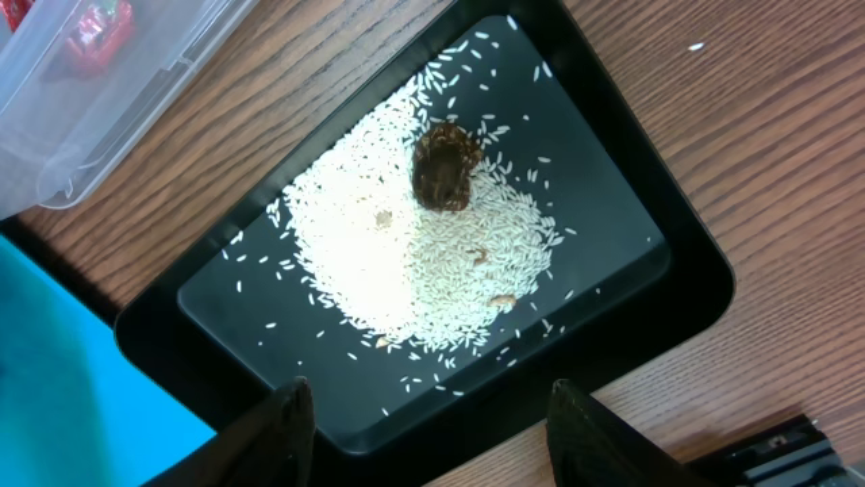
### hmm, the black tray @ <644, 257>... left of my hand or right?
right

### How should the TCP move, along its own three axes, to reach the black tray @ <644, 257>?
11.6 cm to the right, then 3.5 cm down, then 14.2 cm forward

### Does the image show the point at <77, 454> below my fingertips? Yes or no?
yes

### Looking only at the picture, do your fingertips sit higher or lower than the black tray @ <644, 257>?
lower

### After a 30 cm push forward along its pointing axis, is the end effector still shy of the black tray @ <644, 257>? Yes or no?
no

